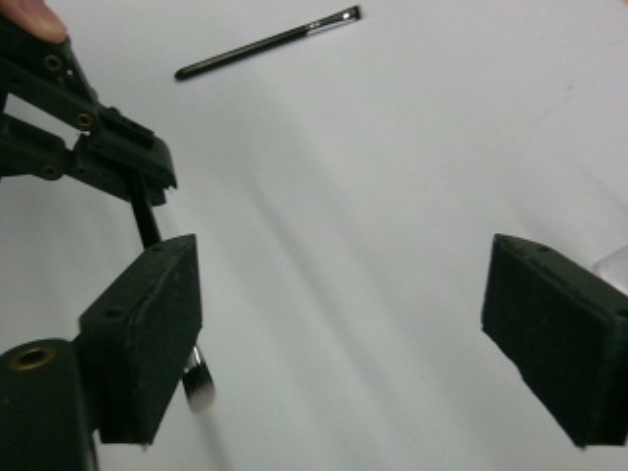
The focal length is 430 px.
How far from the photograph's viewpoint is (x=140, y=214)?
0.173 m

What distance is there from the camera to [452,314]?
0.241 m

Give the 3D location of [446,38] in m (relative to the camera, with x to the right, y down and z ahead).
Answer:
(0.099, -0.148, 0.322)

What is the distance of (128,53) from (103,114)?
170 mm

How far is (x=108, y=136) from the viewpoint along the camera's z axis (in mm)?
164

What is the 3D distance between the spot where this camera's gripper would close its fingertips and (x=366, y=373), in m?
0.133

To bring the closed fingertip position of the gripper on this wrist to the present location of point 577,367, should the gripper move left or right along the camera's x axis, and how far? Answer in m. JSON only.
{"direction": "right", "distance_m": 0.039}

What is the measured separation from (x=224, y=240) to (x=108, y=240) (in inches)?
2.69

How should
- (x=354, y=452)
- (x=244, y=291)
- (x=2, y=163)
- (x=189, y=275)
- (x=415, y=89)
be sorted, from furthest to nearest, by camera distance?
(x=415, y=89), (x=244, y=291), (x=354, y=452), (x=2, y=163), (x=189, y=275)

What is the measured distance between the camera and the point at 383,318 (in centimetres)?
23.8

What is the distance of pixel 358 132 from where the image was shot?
286 millimetres

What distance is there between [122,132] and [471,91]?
0.781 ft

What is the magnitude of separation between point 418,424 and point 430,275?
81 mm

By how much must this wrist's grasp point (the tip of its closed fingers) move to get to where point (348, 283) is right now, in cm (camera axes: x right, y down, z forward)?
(1.3, 1.9, 13.3)

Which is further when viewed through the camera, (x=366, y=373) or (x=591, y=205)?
(x=591, y=205)

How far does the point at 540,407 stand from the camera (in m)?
0.224

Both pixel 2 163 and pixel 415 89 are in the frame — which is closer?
pixel 2 163

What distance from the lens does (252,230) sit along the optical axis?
0.255 meters

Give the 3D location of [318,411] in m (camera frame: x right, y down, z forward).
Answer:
(0.002, 0.090, 0.219)

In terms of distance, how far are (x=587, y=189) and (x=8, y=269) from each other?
1.167 feet

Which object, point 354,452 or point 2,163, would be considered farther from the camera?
point 354,452

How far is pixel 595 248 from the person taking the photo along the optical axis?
0.854 feet

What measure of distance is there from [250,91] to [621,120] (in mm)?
258

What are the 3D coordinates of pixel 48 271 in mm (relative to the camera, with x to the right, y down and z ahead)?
(-152, 21, 239)

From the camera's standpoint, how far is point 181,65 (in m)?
0.301

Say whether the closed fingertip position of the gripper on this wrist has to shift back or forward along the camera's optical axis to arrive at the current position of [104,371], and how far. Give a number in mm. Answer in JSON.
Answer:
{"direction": "back", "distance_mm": 46}

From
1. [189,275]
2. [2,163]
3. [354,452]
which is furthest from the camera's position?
[354,452]
